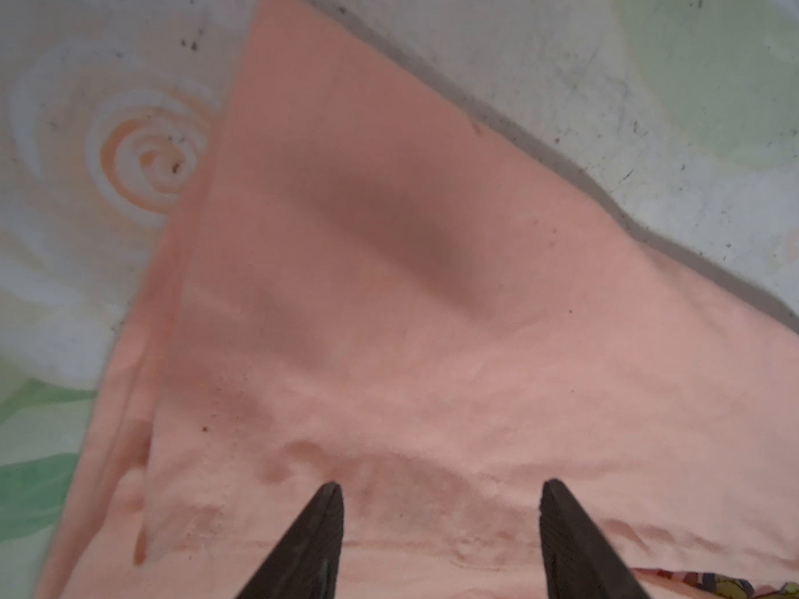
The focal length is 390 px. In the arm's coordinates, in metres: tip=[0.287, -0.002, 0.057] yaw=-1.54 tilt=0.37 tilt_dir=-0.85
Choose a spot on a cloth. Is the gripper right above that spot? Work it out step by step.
Cloth: at (402, 323)
Where the gripper would land: (402, 409)
Offset right in the picture ≈ 0.001 m
Offset up in the picture ≈ 0.030 m
Picture right, in the arm's axes = (cos(yaw), sin(yaw)) = (cos(-1.54), sin(-1.54)) = (0.031, -1.000)
Picture up, in the arm's axes = (-sin(yaw), cos(yaw)) = (1.000, 0.031)
Move = offset right × picture right + offset up × picture up = 0.001 × (0.031, -1.000) + 0.030 × (1.000, 0.031) = (0.030, 0.000) m
New position = tip + move = (0.287, -0.002) + (0.030, 0.000) = (0.317, -0.002) m
Length of the move = √(0.030² + 0.000²) = 0.030 m
Lined up (within 0.02 m)? 0.030 ≥ 0.02, so no
